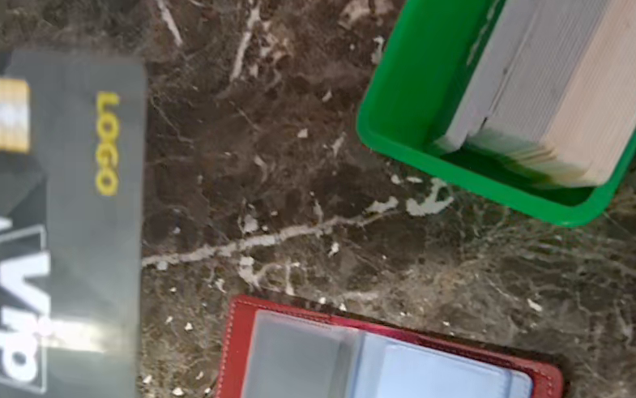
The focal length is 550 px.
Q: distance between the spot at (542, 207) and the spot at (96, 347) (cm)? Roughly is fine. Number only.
13
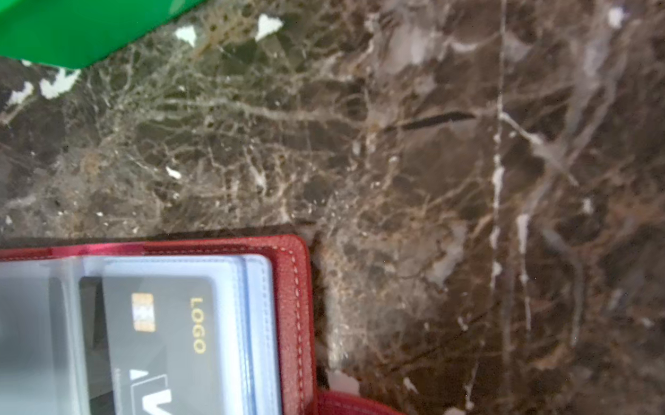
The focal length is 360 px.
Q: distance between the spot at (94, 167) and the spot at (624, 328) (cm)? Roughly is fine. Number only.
16
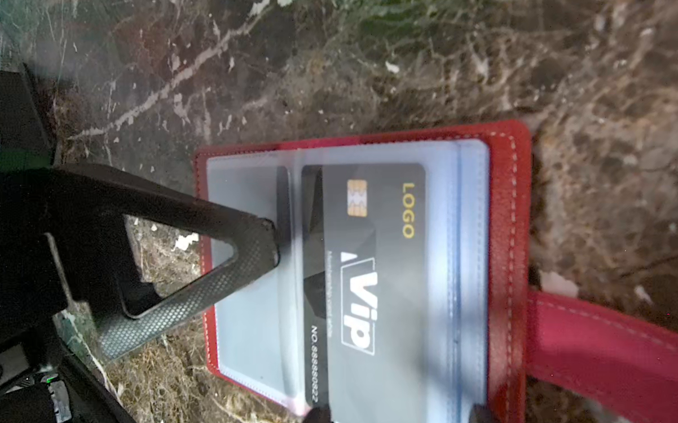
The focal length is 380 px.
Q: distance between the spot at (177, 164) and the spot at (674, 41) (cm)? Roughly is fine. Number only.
23
